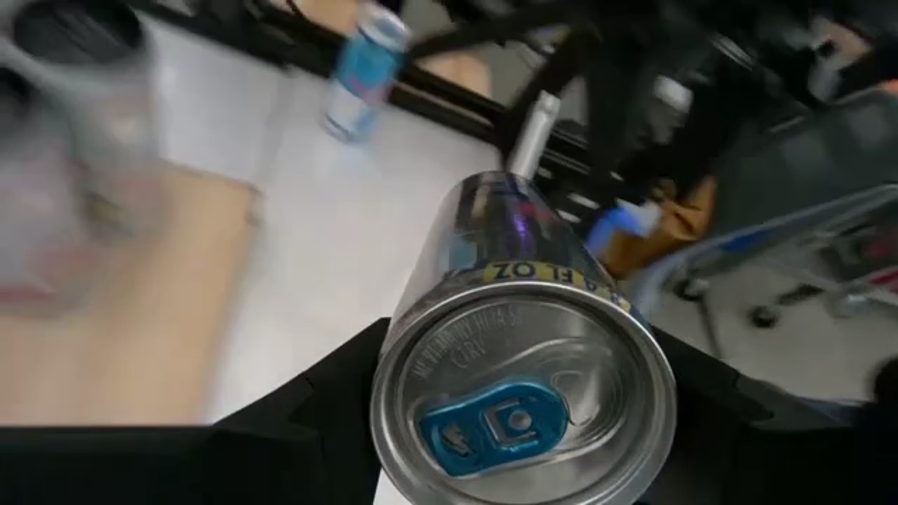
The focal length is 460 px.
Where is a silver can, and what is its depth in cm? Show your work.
Pixel: (525, 393)
Opposite edges: (387, 338), (653, 338)
Size in the image = 653 - 387 = 266 px
True size ~ 4.2 cm
Depth = focal length * true size / size in the image = 460 * 4.2 / 266 = 7.3 cm
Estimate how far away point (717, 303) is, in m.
2.23
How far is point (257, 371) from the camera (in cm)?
36.0
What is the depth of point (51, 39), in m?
0.20
